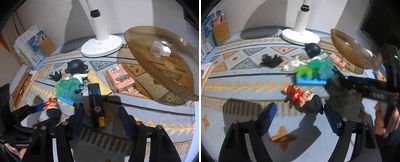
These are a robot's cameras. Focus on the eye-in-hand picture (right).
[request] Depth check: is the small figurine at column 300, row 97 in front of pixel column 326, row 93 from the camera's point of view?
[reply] yep
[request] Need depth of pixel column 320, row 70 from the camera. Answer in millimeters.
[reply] Roughly 141 mm from the viewpoint.
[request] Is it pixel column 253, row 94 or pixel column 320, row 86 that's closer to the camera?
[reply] Looks like pixel column 253, row 94.
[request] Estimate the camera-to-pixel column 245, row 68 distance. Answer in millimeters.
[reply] I'd say 147 mm.
